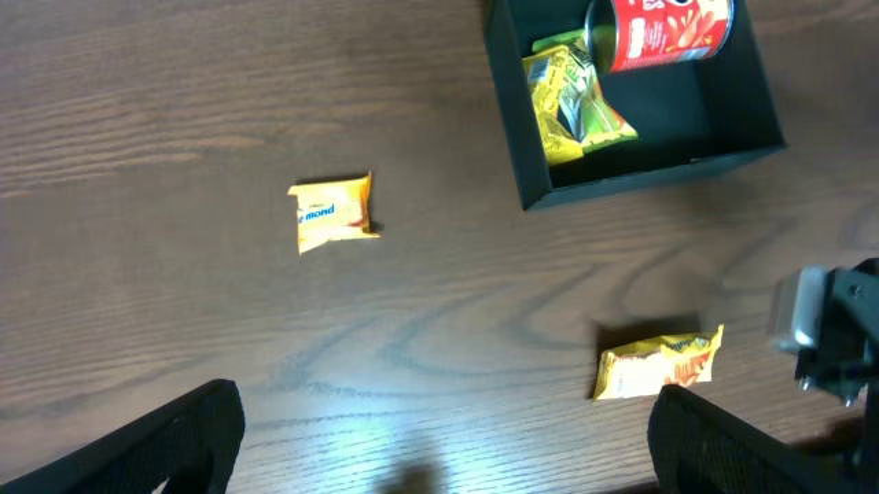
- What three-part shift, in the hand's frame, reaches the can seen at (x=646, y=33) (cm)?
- Approximately 16.8cm to the right, 7.0cm up and 33.7cm forward.
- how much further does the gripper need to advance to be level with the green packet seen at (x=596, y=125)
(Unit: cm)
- About 32.6cm along the axis.
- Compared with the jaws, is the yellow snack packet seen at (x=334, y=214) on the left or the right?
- Looks like left.
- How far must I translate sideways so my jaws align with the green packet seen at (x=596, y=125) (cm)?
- 13.4cm to the right.
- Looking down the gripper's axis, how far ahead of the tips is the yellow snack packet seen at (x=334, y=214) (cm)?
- About 28.5cm.
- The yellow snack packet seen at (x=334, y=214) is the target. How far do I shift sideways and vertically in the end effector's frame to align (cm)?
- The in-plane displacement from the gripper axis to the yellow snack packet seen at (x=334, y=214) amounts to 9.3cm to the left and 7.1cm down.
